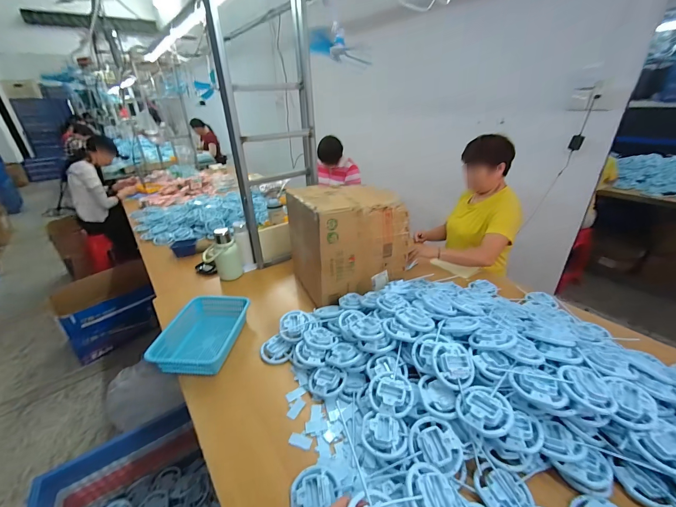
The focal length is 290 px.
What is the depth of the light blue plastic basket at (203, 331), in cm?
94.1
